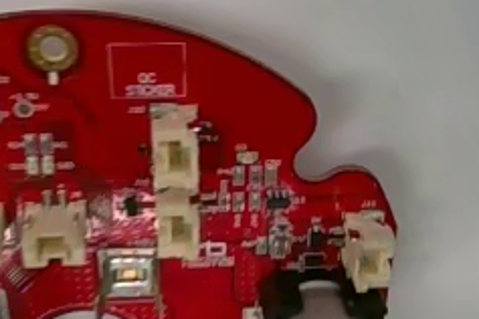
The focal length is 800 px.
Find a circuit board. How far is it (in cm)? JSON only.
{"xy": [13, 176], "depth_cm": 10.4}
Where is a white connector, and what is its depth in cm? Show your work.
Position in the image: (366, 257)
Edges: (365, 292), (370, 217)
Apparent size = sqrt((370 - 365)**2 + (292 - 217)**2) = 75 px
True size ~ 1.0 cm
Distance from the camera = focal length * true size / apparent size = 800 * 1.0 / 75 = 10.7 cm
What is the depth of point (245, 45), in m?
0.113
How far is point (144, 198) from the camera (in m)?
0.108
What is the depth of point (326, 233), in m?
0.115
